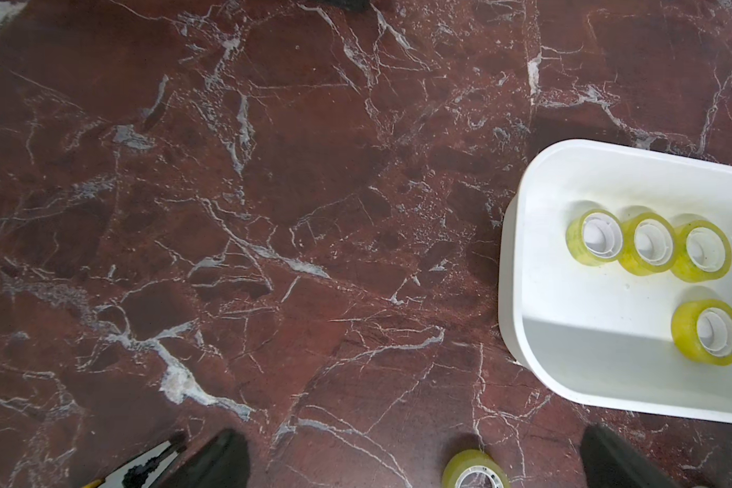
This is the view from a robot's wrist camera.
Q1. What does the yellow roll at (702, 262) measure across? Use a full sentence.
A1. The estimated width of the yellow roll at (702, 262) is 4.7 cm.

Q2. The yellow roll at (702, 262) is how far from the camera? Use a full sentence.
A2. In camera coordinates, the yellow roll at (702, 262) has a depth of 29.6 cm.

